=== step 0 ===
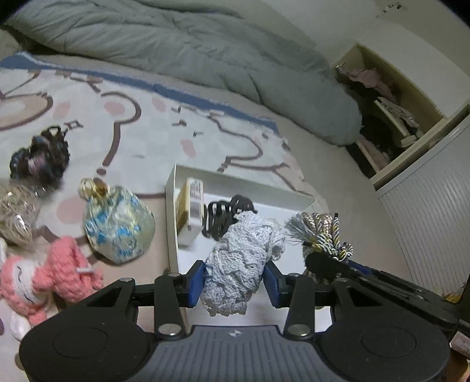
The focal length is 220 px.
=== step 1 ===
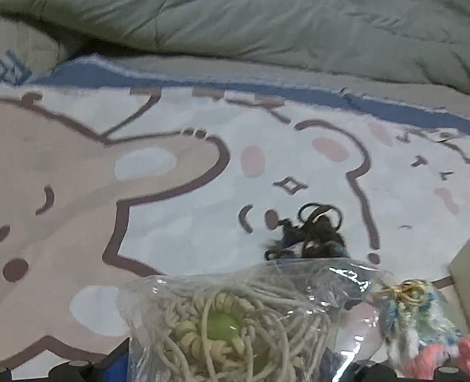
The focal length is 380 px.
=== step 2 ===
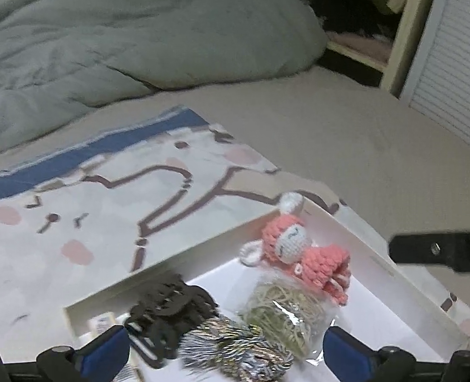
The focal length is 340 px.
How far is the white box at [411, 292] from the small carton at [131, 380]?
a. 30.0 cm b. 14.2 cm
a
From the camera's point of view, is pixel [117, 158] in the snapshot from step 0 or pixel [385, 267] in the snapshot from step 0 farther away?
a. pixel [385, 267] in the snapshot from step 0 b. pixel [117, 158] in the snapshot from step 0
a
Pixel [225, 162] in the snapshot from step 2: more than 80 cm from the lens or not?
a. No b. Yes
a
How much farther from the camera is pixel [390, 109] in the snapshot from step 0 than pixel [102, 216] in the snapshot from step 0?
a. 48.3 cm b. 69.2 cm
b
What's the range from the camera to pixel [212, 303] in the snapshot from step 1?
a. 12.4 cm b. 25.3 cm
a
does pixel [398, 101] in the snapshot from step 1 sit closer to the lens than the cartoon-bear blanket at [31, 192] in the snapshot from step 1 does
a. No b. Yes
a
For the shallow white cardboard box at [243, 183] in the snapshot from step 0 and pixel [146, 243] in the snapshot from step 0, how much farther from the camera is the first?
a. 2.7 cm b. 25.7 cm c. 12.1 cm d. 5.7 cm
c
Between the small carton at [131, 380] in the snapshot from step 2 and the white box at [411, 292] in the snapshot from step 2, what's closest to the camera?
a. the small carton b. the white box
a
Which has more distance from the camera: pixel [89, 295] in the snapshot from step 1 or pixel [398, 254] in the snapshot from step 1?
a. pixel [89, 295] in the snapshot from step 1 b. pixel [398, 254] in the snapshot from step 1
b
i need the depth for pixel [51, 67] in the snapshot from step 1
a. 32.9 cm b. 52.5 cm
b
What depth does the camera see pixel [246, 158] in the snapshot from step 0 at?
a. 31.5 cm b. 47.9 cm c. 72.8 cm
b
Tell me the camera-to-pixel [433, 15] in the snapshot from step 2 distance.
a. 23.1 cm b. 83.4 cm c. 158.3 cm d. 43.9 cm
b
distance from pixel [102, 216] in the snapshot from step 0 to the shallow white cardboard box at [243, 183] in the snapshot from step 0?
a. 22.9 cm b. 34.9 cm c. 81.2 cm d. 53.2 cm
a
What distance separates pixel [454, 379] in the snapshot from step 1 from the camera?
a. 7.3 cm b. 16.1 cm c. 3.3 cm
a
